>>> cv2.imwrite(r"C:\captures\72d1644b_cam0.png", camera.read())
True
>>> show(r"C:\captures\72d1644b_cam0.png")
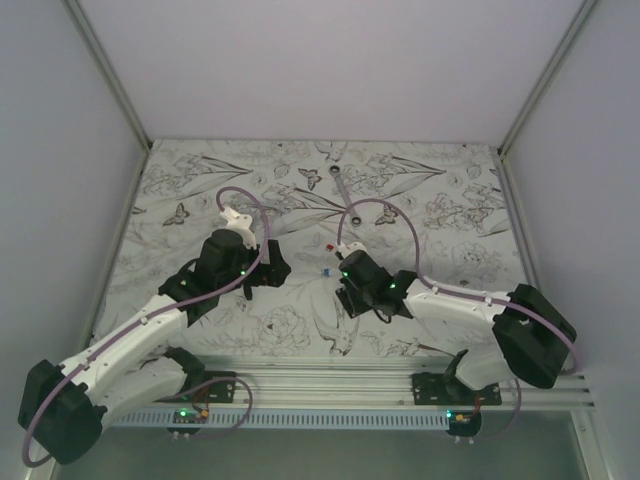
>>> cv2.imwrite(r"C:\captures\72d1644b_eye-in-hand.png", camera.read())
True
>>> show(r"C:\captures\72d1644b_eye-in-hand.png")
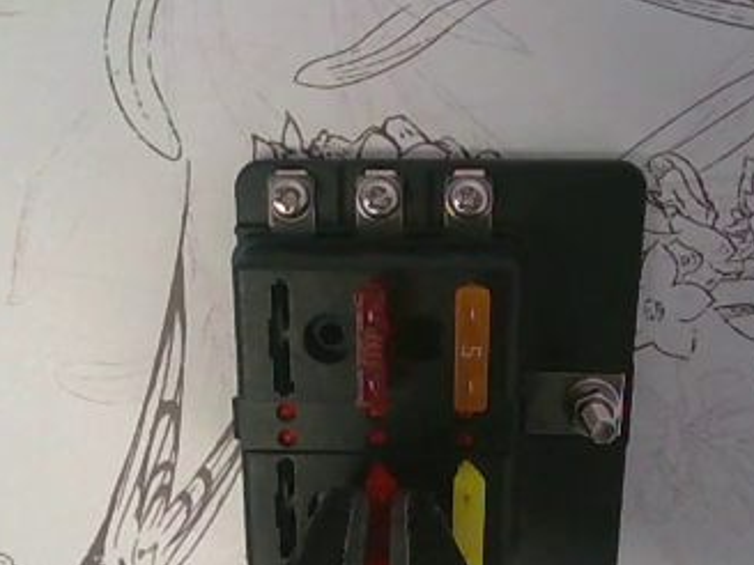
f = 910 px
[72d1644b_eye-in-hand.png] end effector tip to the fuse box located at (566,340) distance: 1.9 inches
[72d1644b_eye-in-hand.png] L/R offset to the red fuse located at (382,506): 0.2 inches to the right
